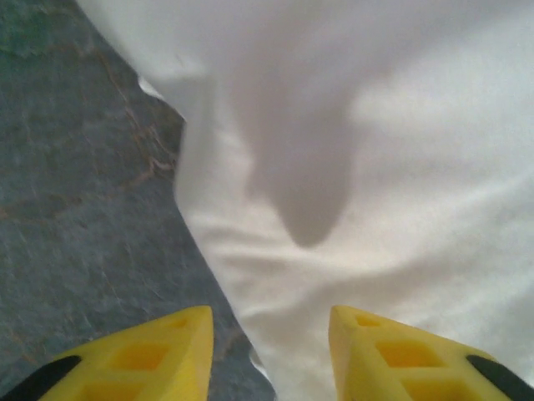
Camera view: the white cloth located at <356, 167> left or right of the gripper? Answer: I'd say right.
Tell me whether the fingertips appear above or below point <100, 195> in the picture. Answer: The fingertips appear below point <100, 195> in the picture.
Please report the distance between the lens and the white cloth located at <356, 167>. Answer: It's 130 mm away.
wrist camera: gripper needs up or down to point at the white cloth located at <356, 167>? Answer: Should be up.
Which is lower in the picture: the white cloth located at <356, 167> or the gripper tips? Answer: In the picture, the gripper tips appear lower than the white cloth located at <356, 167>.
